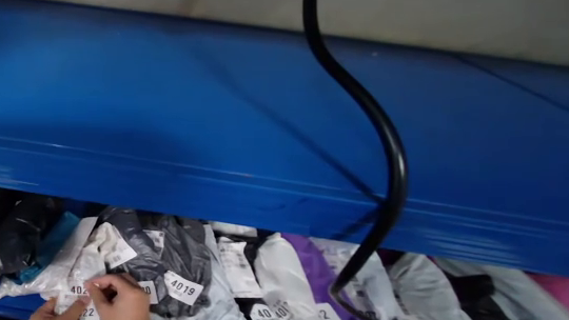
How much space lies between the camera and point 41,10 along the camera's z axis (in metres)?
0.367

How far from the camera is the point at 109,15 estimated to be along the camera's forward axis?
1.401 feet

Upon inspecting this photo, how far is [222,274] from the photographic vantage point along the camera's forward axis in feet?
1.891

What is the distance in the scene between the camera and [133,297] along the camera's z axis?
0.423 meters

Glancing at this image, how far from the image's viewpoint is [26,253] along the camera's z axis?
13.08 inches

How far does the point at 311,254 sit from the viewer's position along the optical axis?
0.694 m

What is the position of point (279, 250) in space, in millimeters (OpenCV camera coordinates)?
(1, 190, 641)

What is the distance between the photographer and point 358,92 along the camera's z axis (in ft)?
0.811

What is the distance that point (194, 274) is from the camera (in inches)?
20.89

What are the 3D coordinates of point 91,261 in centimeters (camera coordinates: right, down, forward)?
(-23.9, 20.7, 46.3)

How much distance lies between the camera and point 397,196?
0.243 m
